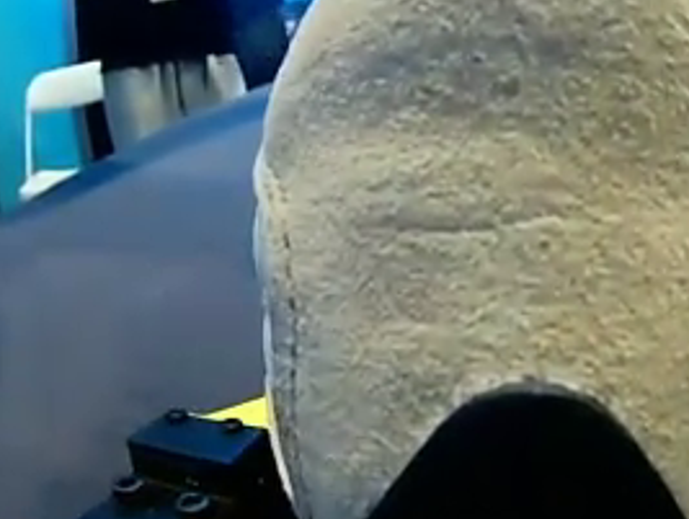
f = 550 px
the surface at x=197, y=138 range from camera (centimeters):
52
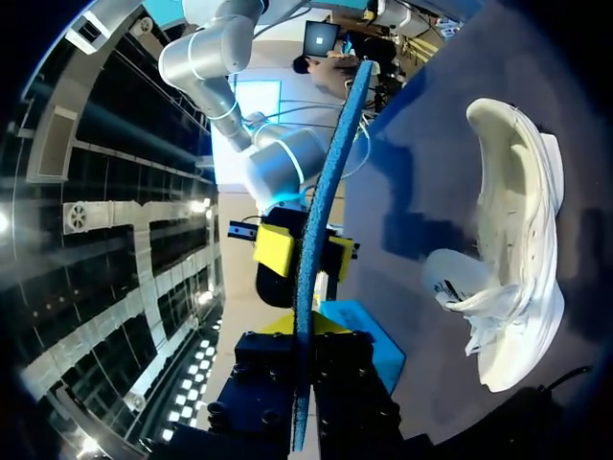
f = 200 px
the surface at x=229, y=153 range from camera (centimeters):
174
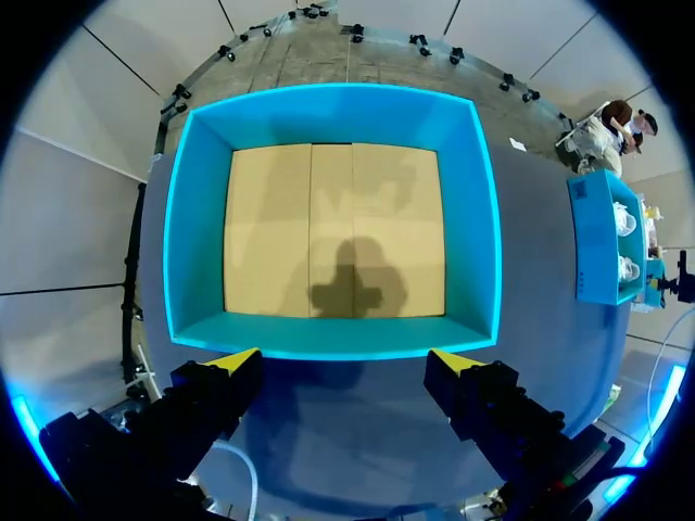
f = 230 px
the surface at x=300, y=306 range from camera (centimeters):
34
